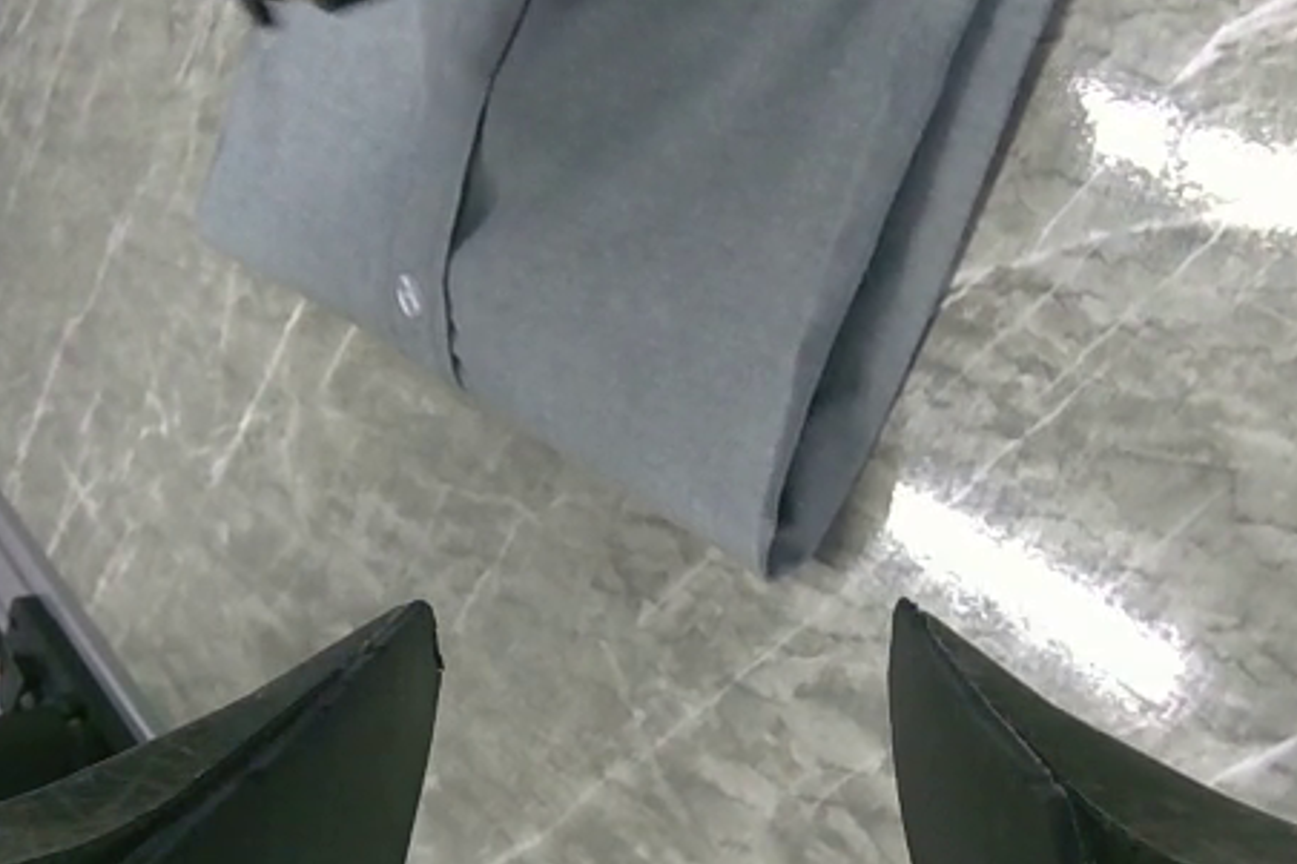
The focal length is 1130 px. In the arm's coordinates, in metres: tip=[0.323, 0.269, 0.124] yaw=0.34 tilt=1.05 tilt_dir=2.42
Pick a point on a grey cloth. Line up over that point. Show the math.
Grey cloth: pixel (647, 173)
Spot straight below the gripper: (1022, 579)
Offset right in the image ≈ -0.080 m
Offset up in the image ≈ 0.092 m
Image right, in the arm's axes = (cos(yaw), sin(yaw)) = (cos(0.34), sin(0.34)) = (0.943, 0.333)
Image up, in the arm's axes = (-sin(yaw), cos(yaw)) = (-0.333, 0.943)
Move = offset right × image right + offset up × image up = -0.080 × (0.943, 0.333) + 0.092 × (-0.333, 0.943) = (-0.106, 0.060) m
Target = tip + move = (0.323, 0.269) + (-0.106, 0.060) = (0.217, 0.329) m
Length of the move = √((-0.106)² + 0.060²) = 0.122 m
Lined up already (within 0.02 m)? 0.122 ≥ 0.02, so no
